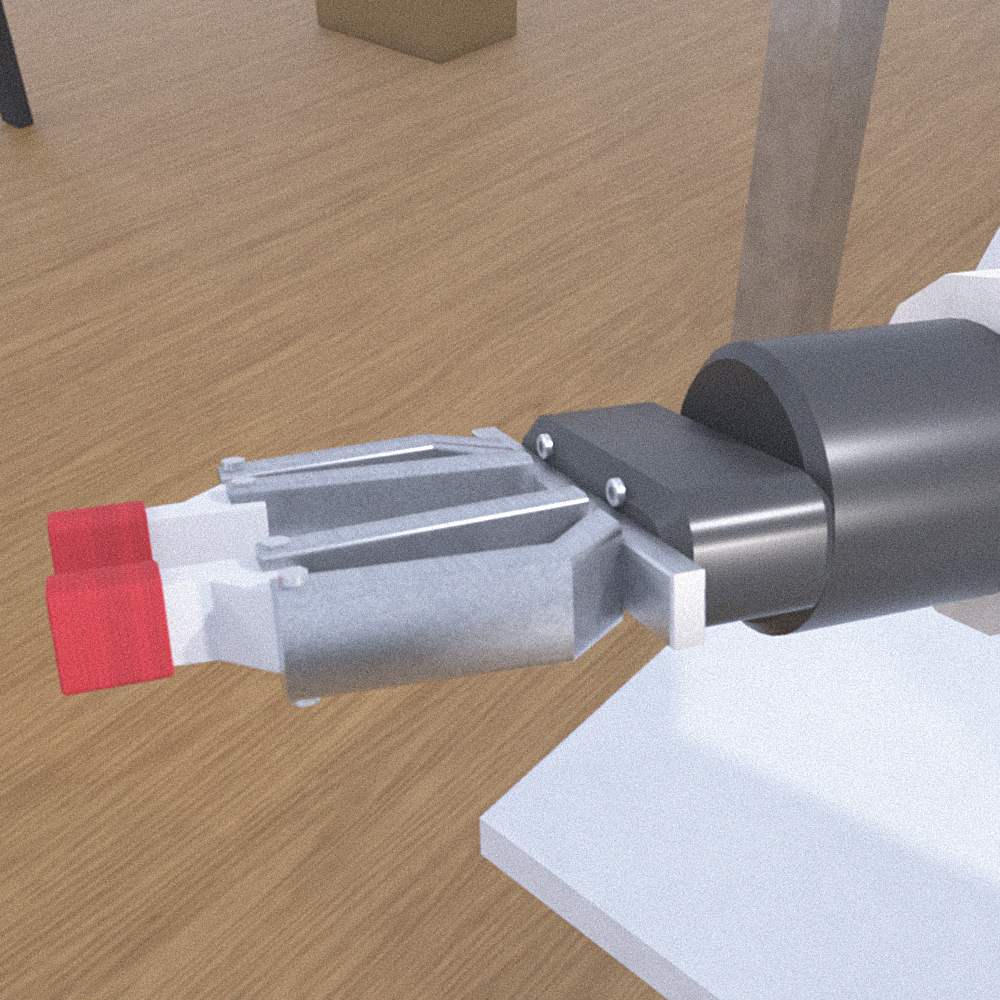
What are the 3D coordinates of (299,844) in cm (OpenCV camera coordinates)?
(-20.6, 35.5, 125.1)

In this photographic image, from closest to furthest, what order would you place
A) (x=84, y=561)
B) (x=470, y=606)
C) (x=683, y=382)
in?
1. (x=470, y=606)
2. (x=84, y=561)
3. (x=683, y=382)

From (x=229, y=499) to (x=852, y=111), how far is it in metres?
1.57

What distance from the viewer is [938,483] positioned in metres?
0.22

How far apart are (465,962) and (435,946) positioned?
3.3 centimetres

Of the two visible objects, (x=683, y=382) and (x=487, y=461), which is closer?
(x=487, y=461)

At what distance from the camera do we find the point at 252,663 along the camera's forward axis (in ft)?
0.61

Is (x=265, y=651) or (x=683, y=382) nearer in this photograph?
(x=265, y=651)

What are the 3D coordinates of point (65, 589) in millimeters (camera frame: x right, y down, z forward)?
(-65, 13, 181)

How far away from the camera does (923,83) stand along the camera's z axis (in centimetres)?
285.8

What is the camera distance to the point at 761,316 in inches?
70.35

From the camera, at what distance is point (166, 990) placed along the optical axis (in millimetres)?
1129

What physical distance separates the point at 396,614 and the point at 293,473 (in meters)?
0.07

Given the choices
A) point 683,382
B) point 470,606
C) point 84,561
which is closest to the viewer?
point 470,606

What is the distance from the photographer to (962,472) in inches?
8.71

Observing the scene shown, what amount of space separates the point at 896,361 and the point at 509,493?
0.252 ft

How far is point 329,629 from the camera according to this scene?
0.18 m

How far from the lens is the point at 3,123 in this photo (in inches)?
108.12

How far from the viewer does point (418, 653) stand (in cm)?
18.2

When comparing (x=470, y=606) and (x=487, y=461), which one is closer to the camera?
(x=470, y=606)

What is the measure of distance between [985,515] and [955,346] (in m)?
0.03

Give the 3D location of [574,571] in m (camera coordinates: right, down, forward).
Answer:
(0.011, 0.011, 0.185)

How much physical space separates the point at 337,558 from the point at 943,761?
0.41m
